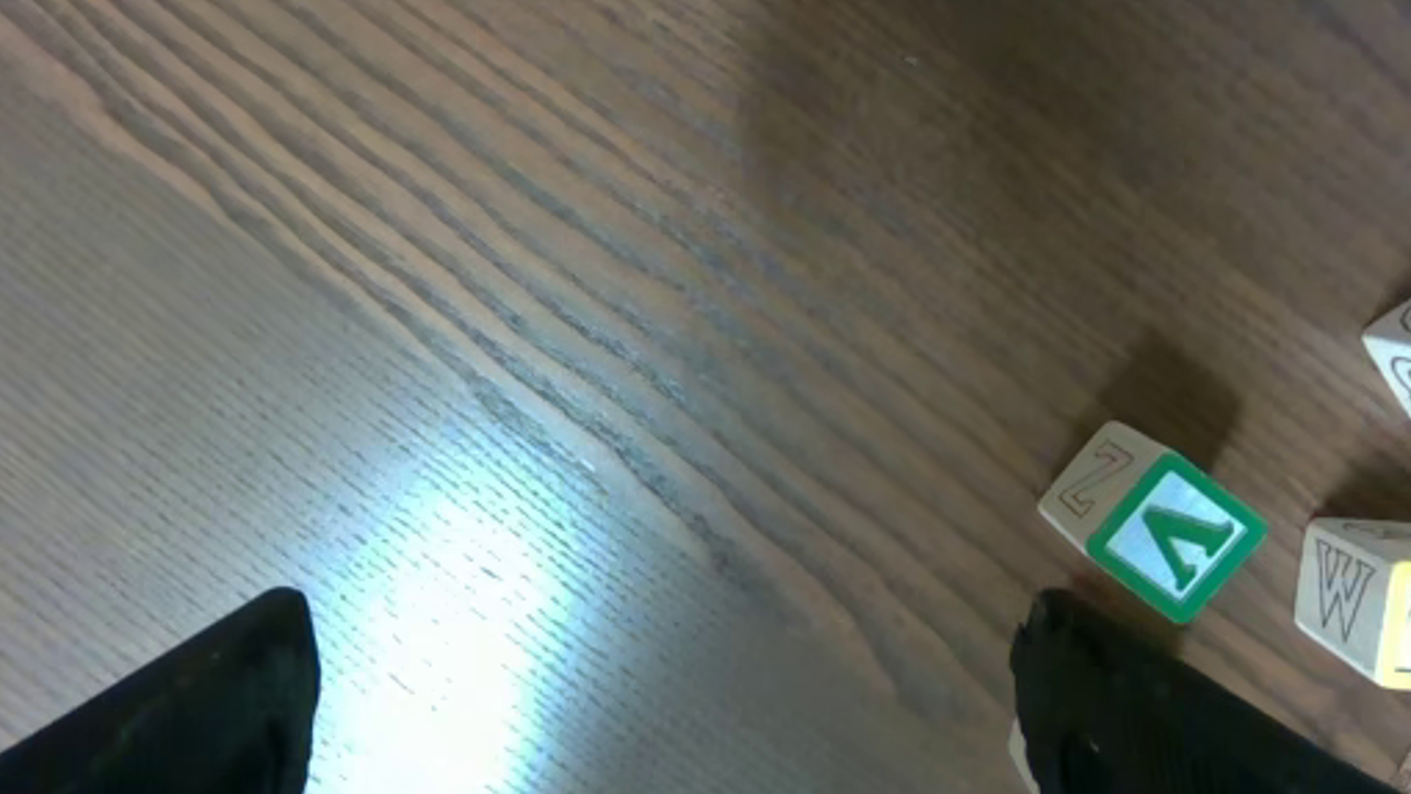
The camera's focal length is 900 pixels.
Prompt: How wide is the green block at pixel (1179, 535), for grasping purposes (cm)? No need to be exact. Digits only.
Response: 3

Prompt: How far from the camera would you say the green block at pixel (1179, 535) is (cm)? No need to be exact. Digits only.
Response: 20

